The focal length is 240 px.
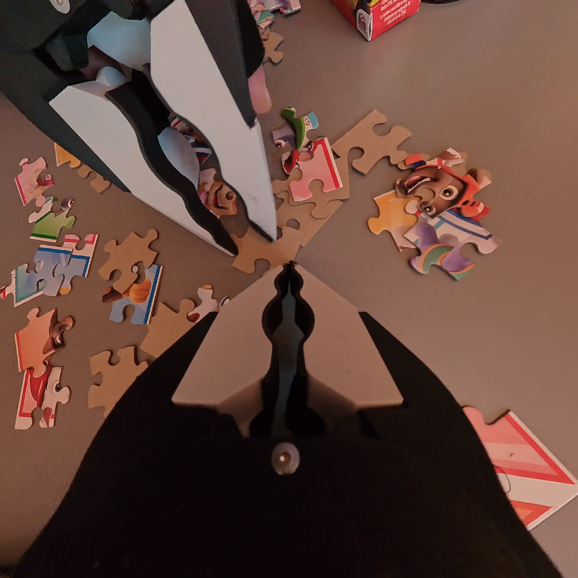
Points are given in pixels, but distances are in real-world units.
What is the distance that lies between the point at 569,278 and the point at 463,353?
6.5 cm

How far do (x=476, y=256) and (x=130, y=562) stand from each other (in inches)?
6.83

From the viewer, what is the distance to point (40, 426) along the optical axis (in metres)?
0.167

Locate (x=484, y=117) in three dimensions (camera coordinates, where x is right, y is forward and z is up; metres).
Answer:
(0.121, 0.152, 0.106)

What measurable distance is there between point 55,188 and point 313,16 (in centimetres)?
26.4

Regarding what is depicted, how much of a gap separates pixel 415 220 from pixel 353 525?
5.88 inches

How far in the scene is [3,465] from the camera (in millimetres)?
166

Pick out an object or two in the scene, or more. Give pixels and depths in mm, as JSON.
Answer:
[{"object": "table", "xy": [469, 313], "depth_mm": 131}]

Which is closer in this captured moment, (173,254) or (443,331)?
(443,331)

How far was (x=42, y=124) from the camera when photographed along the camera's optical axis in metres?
0.103

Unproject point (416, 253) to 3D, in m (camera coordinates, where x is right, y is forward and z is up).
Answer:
(0.075, 0.144, 0.021)

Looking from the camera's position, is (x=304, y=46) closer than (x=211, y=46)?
No

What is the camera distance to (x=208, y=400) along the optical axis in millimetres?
64

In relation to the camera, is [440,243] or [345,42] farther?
[345,42]

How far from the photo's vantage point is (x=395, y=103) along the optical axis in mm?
167

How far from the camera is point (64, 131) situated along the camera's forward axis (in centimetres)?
10.4

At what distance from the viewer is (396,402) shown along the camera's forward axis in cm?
6.4

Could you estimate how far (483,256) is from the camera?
136 millimetres
